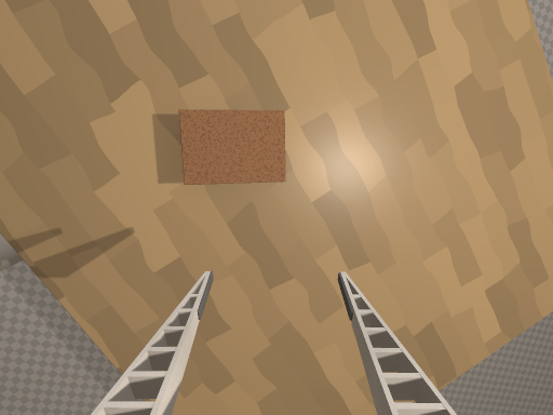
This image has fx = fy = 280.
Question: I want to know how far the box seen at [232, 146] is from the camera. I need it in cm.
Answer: 34.9

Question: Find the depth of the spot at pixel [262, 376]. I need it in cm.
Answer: 47.5

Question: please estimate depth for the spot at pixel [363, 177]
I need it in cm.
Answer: 45.4

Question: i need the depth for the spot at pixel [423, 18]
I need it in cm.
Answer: 43.3

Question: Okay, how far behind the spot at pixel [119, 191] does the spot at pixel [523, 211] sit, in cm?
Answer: 12.3

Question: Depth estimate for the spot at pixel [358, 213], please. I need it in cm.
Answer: 46.1

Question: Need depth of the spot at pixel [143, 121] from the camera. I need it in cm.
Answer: 38.6

